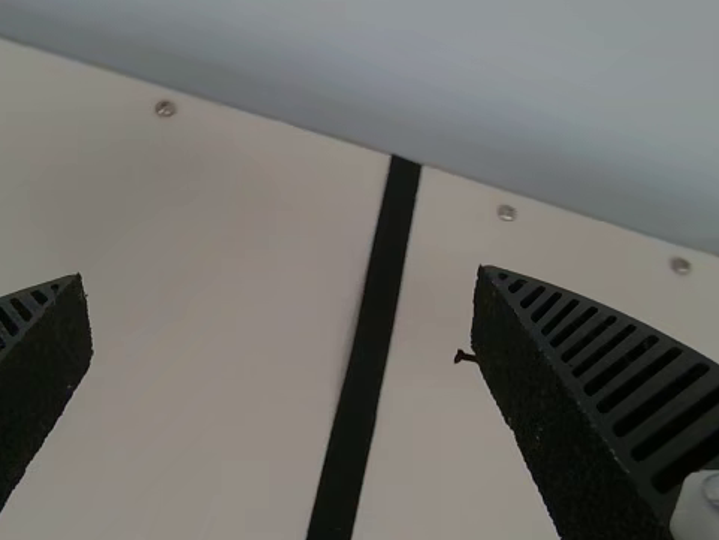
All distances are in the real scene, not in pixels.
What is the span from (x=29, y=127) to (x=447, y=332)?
0.973ft

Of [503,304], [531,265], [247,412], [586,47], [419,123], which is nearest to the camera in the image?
[503,304]

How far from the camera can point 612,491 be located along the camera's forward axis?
0.073 m

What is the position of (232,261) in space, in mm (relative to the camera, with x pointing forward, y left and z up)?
(358, 78, 5)

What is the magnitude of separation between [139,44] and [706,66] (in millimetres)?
376

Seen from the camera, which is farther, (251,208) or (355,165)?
(355,165)

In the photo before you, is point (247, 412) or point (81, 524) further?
point (247, 412)

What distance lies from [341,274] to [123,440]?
16.1 cm

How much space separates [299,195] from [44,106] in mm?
176

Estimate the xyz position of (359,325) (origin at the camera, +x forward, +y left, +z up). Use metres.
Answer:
(0.361, 0.000, -0.034)

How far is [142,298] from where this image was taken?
0.334 meters

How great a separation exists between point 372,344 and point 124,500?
0.533 ft

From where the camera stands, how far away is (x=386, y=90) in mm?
427

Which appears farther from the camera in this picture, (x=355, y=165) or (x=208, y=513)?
(x=355, y=165)

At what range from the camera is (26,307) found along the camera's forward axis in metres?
0.099

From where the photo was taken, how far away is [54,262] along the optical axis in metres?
0.330

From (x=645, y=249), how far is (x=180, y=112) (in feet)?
1.138

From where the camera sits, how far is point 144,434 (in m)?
0.303

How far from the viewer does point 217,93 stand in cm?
45.1

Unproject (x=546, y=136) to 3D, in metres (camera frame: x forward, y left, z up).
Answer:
(0.437, -0.134, 0.096)

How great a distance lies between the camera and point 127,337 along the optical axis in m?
0.322

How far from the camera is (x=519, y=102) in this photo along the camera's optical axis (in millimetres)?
417

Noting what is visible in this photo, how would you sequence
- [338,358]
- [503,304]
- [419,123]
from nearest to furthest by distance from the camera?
1. [503,304]
2. [338,358]
3. [419,123]
